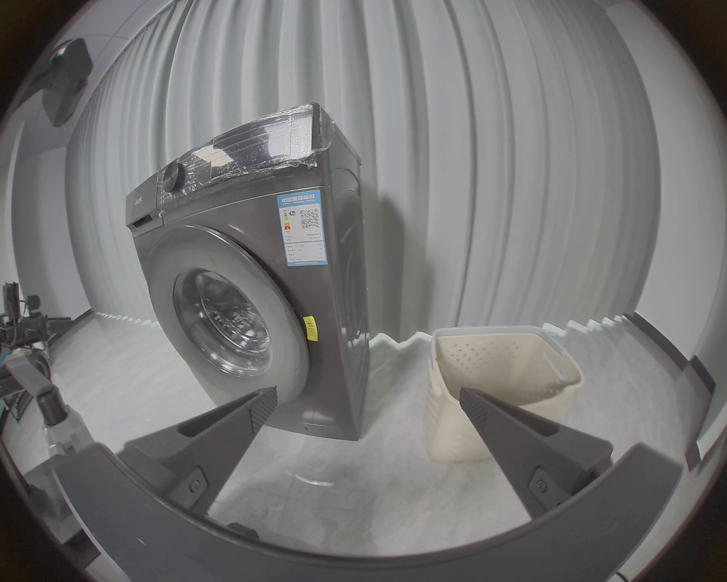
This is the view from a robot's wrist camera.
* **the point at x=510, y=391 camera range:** 57.1 centimetres
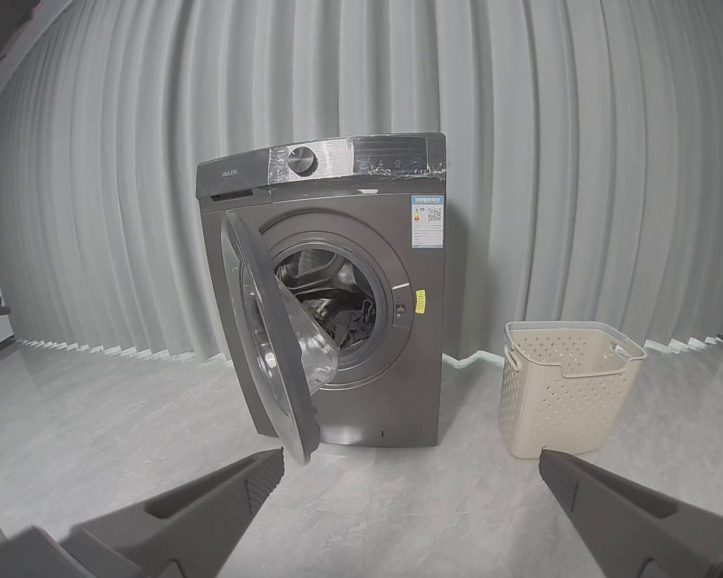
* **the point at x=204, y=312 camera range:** 138.1 centimetres
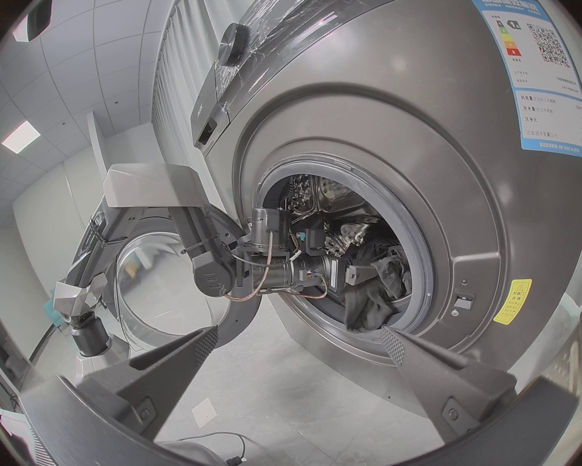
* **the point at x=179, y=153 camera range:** 209.1 centimetres
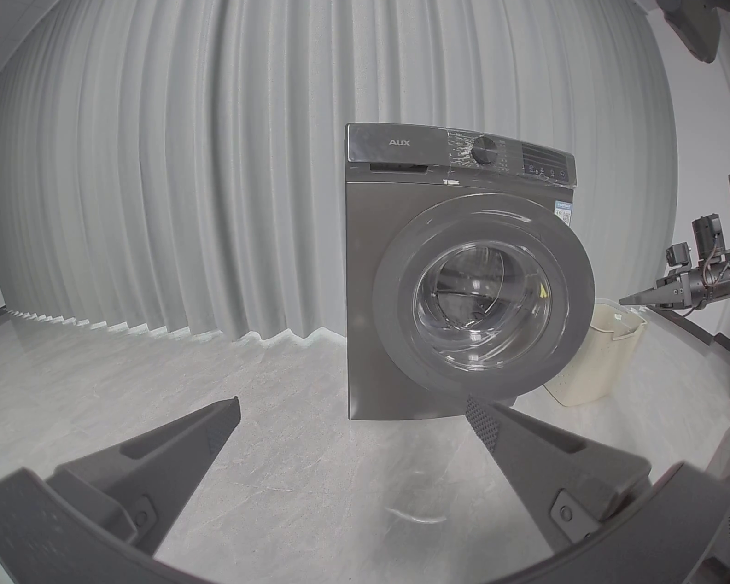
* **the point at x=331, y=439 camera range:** 68.0 centimetres
